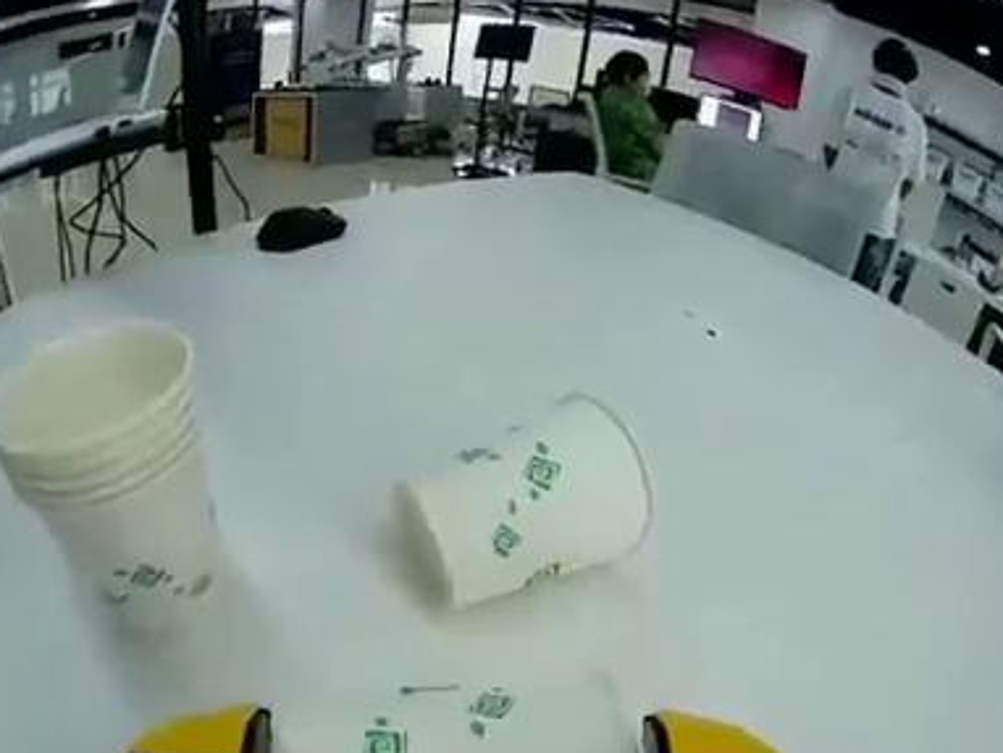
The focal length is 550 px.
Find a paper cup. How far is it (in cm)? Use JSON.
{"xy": [539, 505], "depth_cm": 19.3}
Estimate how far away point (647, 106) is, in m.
1.818
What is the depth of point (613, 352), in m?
0.406
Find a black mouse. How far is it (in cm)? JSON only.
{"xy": [287, 229], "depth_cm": 52.2}
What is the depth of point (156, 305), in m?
0.415
